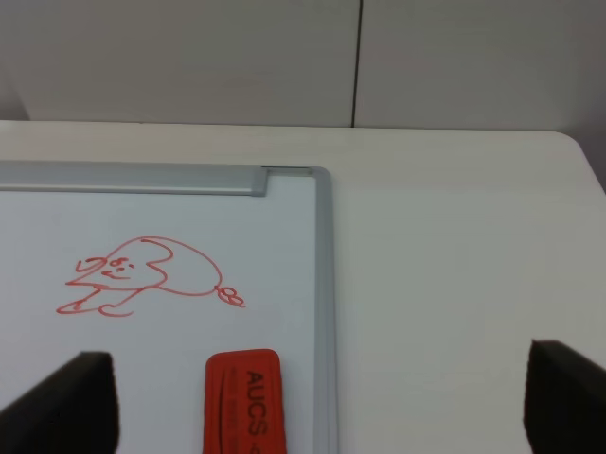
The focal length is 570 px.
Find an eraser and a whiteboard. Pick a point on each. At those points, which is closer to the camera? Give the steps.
Eraser: at (242, 387), depth ≈ 41.5 cm
Whiteboard: at (256, 240), depth ≈ 55.2 cm
Comparison: 41.5 < 55.2
Closer: eraser
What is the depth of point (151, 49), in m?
0.647
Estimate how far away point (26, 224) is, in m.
0.575
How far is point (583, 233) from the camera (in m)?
0.553
